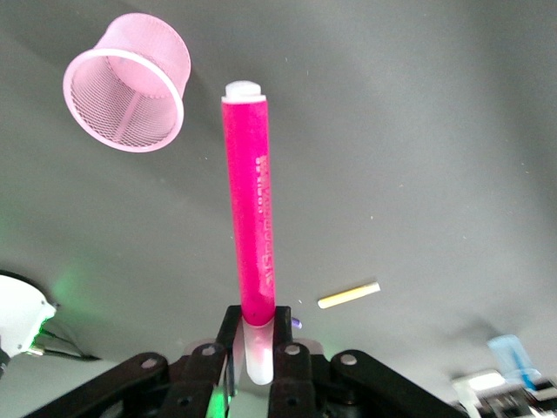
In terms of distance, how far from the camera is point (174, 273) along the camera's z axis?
58.8 centimetres

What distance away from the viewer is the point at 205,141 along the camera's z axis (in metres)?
0.408

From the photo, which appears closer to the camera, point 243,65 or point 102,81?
point 102,81

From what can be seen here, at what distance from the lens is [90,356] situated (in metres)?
0.799

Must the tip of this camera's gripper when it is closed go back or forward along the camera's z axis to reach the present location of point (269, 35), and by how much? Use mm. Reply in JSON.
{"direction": "forward", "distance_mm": 164}

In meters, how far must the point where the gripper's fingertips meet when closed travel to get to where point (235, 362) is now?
0.033

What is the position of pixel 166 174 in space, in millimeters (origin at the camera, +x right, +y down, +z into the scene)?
(-149, -50, 438)

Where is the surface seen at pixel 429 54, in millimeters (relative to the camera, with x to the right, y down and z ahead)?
(157, -167, 354)

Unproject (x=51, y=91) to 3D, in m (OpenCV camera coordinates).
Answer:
(-0.240, -0.127, 0.349)

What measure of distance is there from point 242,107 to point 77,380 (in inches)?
40.80

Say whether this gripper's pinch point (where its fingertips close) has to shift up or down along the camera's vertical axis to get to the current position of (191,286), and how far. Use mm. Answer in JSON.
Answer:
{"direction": "down", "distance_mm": 73}

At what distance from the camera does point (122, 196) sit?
45.7 cm

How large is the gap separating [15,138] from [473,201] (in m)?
0.623

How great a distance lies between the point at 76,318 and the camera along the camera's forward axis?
26.37 inches

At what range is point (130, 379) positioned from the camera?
0.102m

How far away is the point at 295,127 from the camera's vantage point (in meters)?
0.404

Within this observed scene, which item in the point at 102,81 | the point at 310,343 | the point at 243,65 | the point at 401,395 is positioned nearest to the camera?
the point at 401,395

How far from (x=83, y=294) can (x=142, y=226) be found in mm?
231

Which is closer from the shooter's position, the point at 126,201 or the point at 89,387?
the point at 89,387

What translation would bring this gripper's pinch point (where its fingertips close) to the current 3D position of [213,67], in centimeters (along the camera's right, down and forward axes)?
(-5.9, -21.2, 18.2)

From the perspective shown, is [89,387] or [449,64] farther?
[449,64]

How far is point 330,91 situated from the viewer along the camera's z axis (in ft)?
1.232

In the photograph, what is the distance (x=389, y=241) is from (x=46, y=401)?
106.0 centimetres

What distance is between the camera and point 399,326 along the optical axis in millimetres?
813

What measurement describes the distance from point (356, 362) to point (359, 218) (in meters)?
0.432

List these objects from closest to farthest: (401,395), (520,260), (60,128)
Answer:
(401,395), (60,128), (520,260)

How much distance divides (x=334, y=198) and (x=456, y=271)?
0.341 m
